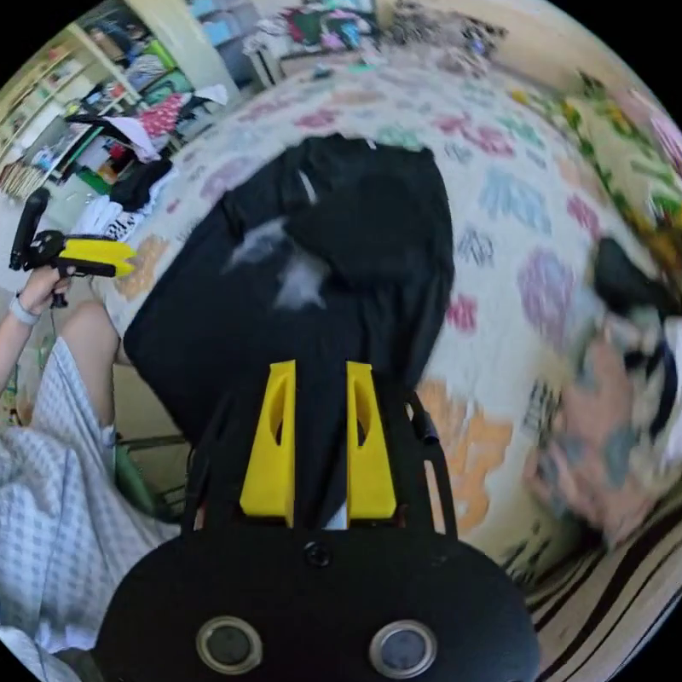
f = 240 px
From the camera, how far is pixel <529, 366>? No need to be exact. Answer in a sentence. Answer: Pixel <529, 366> lies at roughly 27 cm from the camera.
does pixel <279, 221> sit closer to the lens than pixel <418, 311> does
(Y/N) Answer: N
Estimate the camera's range to pixel <371, 257>. No need to be exact. Answer in a sentence. Answer: Pixel <371, 257> has a depth from the camera of 33 cm.
Now find how far pixel <279, 221> is from pixel <364, 249>. No need to be exact. Answer in a sentence. Answer: Pixel <364, 249> and pixel <279, 221> sit about 17 cm from each other.
Depth reading at pixel <401, 182>? No need to be exact. Answer in a sentence. Answer: Seen from the camera, pixel <401, 182> lies at a depth of 37 cm.
is the camera less than 60 cm away from pixel <524, 255>
(Y/N) Answer: Y
